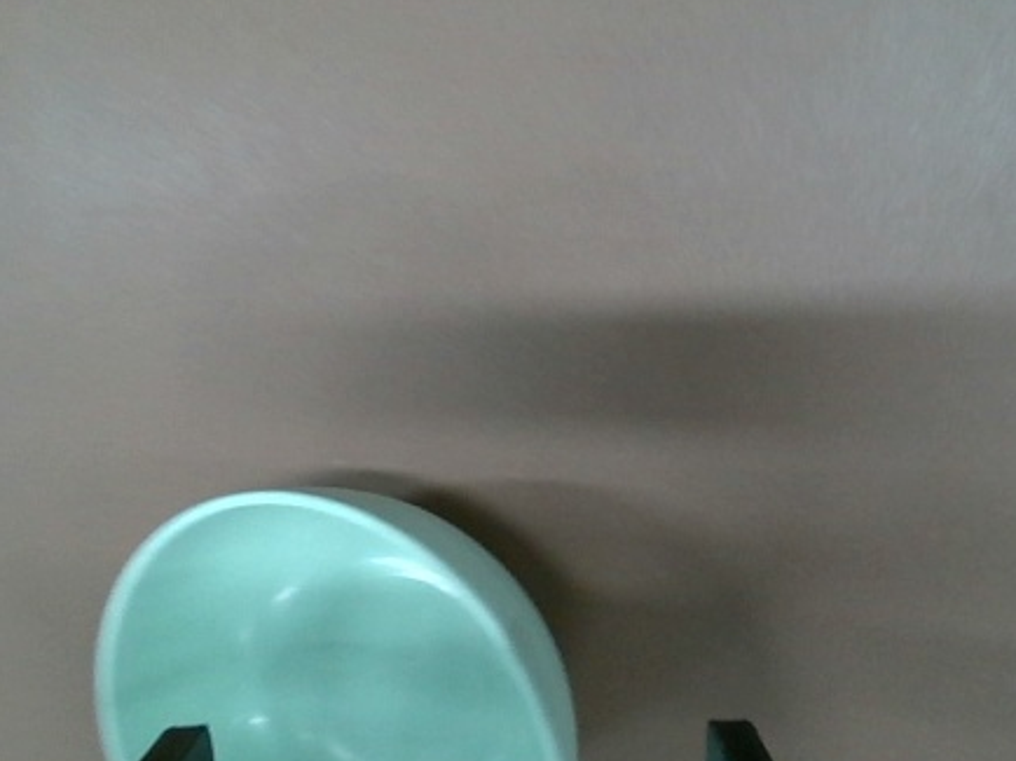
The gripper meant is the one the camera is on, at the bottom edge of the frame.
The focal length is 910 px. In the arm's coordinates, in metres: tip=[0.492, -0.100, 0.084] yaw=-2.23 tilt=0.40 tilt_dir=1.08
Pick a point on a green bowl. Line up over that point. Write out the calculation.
Green bowl: pixel (371, 675)
Spot straight below the gripper: (534, 661)
Error right in the image ≈ -0.067 m
Error up in the image ≈ -0.034 m
Image right, in the arm's axes = (cos(yaw), sin(yaw)) = (cos(-2.23), sin(-2.23)) = (-0.612, -0.790)
Image up, in the arm's axes = (-sin(yaw), cos(yaw)) = (0.790, -0.612)
Move = error right × image right + error up × image up = -0.067 × (-0.612, -0.790) + (-0.034) × (0.790, -0.612) = (0.014, 0.074) m
Goal = tip + move = (0.492, -0.100) + (0.014, 0.074) = (0.506, -0.026) m
Length of the move = √(0.014² + 0.074²) = 0.075 m
Already lined up (within 0.02 m)? 0.075 ≥ 0.02, so no
